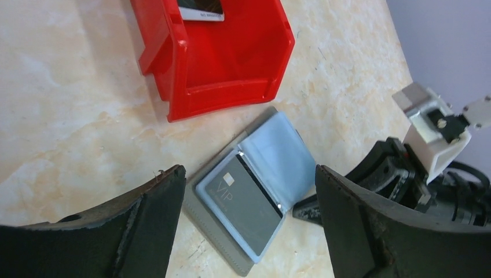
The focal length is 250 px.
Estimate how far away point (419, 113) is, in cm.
18.5
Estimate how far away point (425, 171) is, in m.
0.207
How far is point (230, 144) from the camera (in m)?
0.258
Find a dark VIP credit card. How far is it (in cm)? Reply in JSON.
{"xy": [235, 191], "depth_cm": 23.5}
